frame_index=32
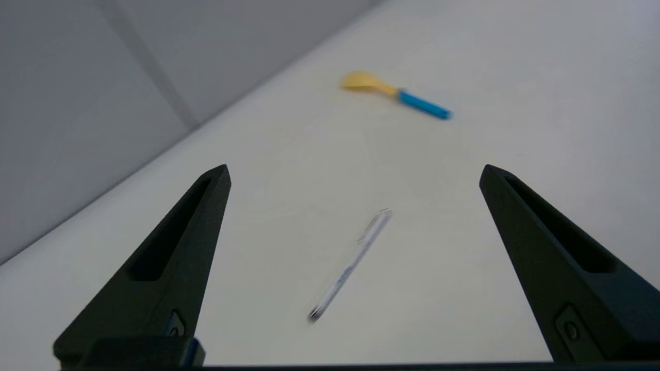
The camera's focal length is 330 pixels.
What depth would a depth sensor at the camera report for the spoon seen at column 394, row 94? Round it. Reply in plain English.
From the lens, the spoon seen at column 394, row 94 is about 19 in away.
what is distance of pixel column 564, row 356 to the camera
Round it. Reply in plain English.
Pixel column 564, row 356 lies at roughly 3 in from the camera.
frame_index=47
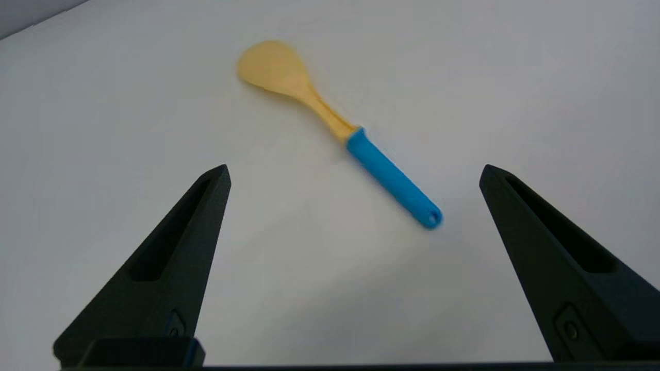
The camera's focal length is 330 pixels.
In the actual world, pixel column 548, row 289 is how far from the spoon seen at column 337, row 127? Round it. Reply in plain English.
As the crow flies, pixel column 548, row 289 to the spoon seen at column 337, row 127 is 6 in.
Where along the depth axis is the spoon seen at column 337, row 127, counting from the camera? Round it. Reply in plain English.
Along the camera's viewing axis, the spoon seen at column 337, row 127 is 9 in out.
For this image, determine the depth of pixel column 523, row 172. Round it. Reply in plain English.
Pixel column 523, row 172 has a depth from the camera of 9 in.
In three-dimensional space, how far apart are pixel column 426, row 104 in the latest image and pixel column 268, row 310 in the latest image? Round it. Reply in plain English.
Going straight from pixel column 426, row 104 in the latest image to pixel column 268, row 310 in the latest image covers 7 in.
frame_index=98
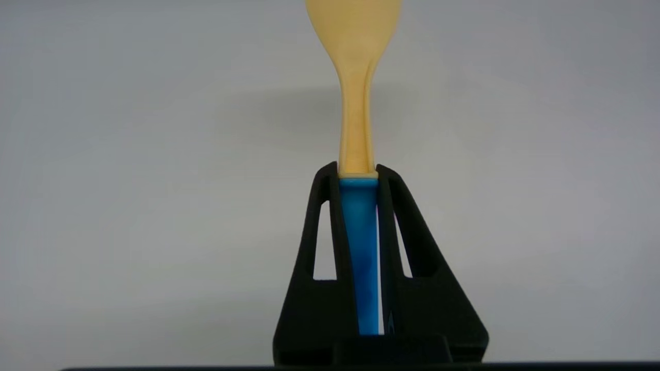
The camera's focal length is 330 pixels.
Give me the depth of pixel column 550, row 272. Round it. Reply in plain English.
From where the picture was taken, pixel column 550, row 272 is about 8 in away.
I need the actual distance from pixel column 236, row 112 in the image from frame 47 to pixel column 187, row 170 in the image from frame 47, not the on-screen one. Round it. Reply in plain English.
The actual distance between pixel column 236, row 112 in the image from frame 47 and pixel column 187, row 170 in the image from frame 47 is close to 2 in.
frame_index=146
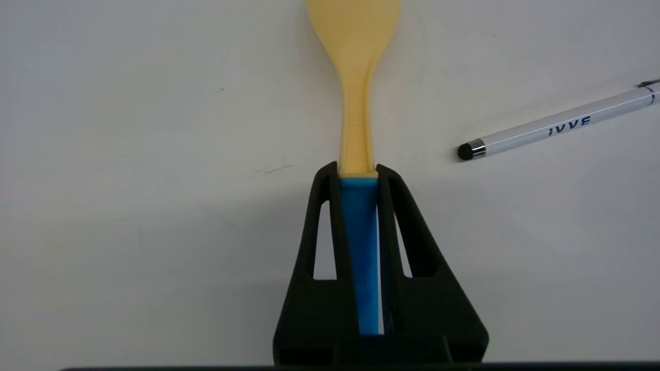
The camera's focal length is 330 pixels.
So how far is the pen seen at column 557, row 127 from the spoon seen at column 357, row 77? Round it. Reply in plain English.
The estimated distance from the spoon seen at column 357, row 77 to the pen seen at column 557, row 127 is 4 in.
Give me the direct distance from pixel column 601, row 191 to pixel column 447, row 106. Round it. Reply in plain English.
Pixel column 601, row 191 and pixel column 447, row 106 sit about 3 in from each other.
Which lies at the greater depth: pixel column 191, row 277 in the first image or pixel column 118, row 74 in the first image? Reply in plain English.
Comparing how far pixel column 191, row 277 in the first image and pixel column 118, row 74 in the first image are from the camera, the farther is pixel column 118, row 74 in the first image.
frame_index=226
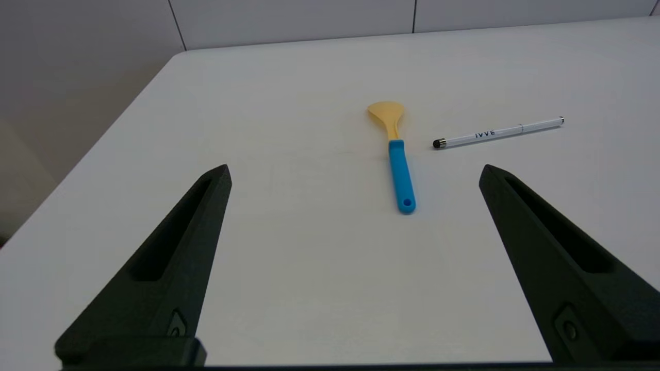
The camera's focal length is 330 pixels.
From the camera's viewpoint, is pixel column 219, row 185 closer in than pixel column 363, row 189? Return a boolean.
true
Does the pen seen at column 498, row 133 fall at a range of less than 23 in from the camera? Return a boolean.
true
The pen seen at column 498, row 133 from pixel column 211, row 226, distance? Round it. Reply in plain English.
The pen seen at column 498, row 133 and pixel column 211, row 226 are 12 in apart.
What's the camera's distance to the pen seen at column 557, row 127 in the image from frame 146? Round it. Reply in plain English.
The pen seen at column 557, row 127 in the image from frame 146 lies at roughly 6 in from the camera.
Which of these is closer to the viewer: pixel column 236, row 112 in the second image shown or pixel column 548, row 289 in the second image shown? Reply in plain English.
In the depth comparison of pixel column 236, row 112 in the second image shown and pixel column 548, row 289 in the second image shown, the closer one is pixel column 548, row 289 in the second image shown.
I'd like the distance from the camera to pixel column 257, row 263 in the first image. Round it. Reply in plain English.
Pixel column 257, row 263 in the first image sits 15 in from the camera.
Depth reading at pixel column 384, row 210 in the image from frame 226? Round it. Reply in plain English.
The distance between the lens and pixel column 384, row 210 in the image from frame 226 is 10 in.
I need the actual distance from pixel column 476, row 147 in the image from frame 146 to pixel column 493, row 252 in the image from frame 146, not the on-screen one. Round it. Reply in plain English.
The actual distance between pixel column 476, row 147 in the image from frame 146 and pixel column 493, row 252 in the image from frame 146 is close to 2 in.
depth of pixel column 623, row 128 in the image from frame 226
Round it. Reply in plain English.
The estimated depth of pixel column 623, row 128 in the image from frame 226 from the camera is 13 in.
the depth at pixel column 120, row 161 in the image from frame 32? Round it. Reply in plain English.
The camera sees pixel column 120, row 161 in the image from frame 32 at a depth of 18 in.
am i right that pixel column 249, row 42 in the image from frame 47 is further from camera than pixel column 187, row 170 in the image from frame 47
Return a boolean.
true
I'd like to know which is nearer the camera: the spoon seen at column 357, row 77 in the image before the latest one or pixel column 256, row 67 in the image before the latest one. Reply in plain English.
Between the spoon seen at column 357, row 77 in the image before the latest one and pixel column 256, row 67 in the image before the latest one, the one closer to the camera is the spoon seen at column 357, row 77 in the image before the latest one.
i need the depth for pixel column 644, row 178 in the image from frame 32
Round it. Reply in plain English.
The estimated depth of pixel column 644, row 178 in the image from frame 32 from the camera is 14 in.
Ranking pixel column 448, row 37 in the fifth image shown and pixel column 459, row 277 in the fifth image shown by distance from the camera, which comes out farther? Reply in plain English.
Comparing how far pixel column 448, row 37 in the fifth image shown and pixel column 459, row 277 in the fifth image shown are from the camera, the farther is pixel column 448, row 37 in the fifth image shown.
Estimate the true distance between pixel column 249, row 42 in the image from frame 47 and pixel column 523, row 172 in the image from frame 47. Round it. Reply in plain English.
Going straight from pixel column 249, row 42 in the image from frame 47 to pixel column 523, row 172 in the image from frame 47 covers 8 in.
